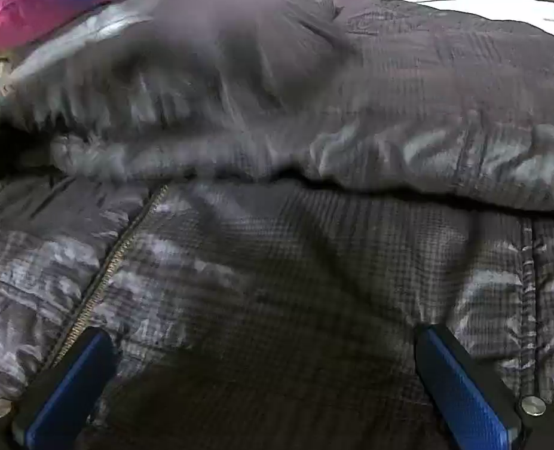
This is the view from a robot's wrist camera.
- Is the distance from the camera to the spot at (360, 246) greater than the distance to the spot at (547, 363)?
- Yes.
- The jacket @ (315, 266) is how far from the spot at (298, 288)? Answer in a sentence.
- It's about 1.0 cm.
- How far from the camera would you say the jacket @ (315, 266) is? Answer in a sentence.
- I'd say 12.8 cm.
